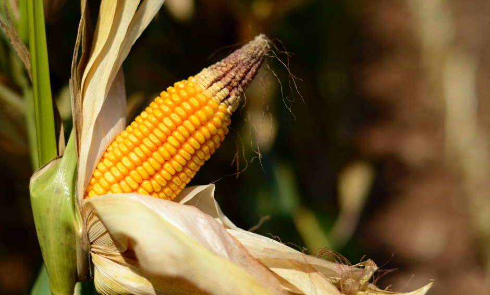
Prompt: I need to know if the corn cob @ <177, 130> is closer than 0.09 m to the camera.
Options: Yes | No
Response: No

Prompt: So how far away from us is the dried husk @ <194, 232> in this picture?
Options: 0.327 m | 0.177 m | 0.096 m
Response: 0.177 m

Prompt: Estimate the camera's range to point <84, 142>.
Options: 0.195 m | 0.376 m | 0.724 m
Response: 0.195 m

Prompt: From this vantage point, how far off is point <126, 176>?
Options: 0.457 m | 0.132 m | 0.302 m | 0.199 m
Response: 0.199 m

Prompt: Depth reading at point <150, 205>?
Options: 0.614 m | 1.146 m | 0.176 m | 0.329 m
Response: 0.176 m

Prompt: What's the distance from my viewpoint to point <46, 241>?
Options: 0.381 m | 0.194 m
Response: 0.194 m

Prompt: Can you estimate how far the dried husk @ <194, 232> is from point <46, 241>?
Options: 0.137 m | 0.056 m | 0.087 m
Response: 0.087 m

